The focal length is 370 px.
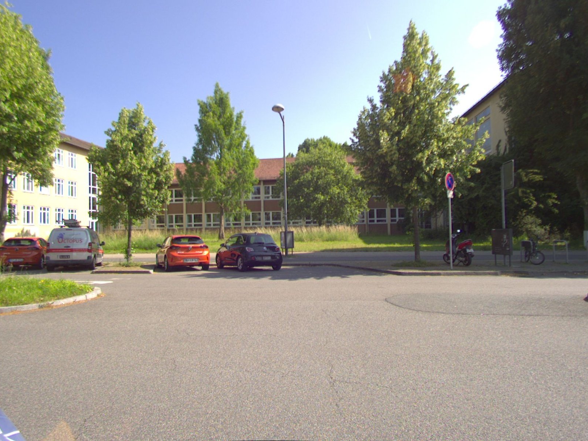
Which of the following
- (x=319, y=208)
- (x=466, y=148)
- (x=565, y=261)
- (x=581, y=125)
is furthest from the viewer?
(x=319, y=208)

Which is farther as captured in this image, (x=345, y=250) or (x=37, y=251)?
(x=345, y=250)

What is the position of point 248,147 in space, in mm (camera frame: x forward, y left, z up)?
(34903, 4427, 6765)

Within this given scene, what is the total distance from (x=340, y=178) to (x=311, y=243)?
8.28 meters

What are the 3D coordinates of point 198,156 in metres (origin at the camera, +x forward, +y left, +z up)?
(33.47, 8.89, 5.82)

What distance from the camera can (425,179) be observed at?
44.1 ft

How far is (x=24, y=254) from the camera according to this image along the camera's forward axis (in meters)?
14.9

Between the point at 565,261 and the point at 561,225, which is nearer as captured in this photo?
the point at 565,261

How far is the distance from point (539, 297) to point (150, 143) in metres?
14.4

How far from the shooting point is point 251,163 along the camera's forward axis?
33.1m

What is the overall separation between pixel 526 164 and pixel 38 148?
29566mm

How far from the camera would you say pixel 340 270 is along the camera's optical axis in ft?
48.2

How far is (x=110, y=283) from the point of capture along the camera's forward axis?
10493 millimetres

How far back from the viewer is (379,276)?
39.7 feet

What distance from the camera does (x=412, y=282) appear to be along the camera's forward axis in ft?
32.8

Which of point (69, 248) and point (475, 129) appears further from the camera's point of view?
point (69, 248)

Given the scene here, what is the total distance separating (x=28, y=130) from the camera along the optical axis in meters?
7.81

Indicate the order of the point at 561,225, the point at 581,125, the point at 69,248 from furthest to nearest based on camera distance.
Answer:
1. the point at 561,225
2. the point at 581,125
3. the point at 69,248

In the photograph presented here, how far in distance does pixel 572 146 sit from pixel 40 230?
48504 mm

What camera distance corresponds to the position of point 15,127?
7660 mm

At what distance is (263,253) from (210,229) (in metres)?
39.1

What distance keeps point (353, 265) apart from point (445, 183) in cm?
472

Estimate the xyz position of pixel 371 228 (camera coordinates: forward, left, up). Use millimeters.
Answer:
(49395, -10214, -1001)
